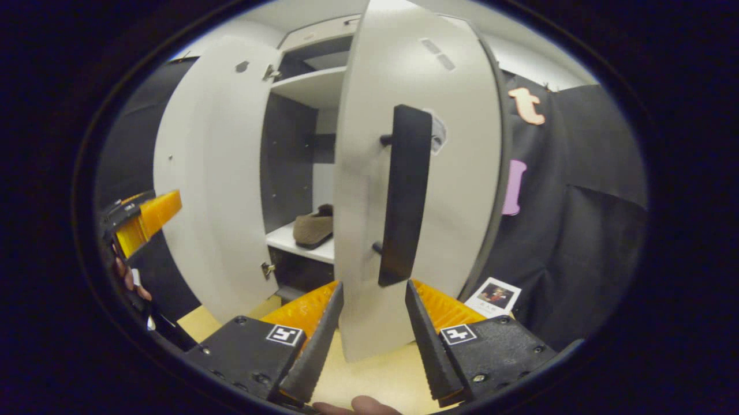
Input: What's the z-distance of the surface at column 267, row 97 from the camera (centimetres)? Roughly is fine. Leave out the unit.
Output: 31
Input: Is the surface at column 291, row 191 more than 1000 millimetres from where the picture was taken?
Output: No.
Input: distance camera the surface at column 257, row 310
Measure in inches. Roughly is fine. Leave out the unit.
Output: 18
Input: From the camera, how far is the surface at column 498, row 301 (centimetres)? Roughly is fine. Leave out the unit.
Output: 48
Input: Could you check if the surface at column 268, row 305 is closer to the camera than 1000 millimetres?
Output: Yes.
